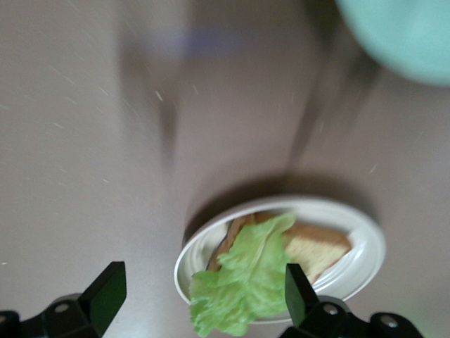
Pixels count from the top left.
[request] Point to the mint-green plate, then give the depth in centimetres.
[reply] column 415, row 35, 15 centimetres
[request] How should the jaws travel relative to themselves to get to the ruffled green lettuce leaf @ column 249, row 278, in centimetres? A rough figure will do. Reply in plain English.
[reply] 3 centimetres right, 5 centimetres down and 8 centimetres forward to get there.
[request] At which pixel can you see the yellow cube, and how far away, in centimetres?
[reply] I'd need a view that shows the yellow cube, and this one doesn't.
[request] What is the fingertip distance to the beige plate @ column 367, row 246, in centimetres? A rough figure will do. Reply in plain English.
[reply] Close to 17 centimetres.
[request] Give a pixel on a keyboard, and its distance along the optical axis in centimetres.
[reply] I can't spot any keyboard.
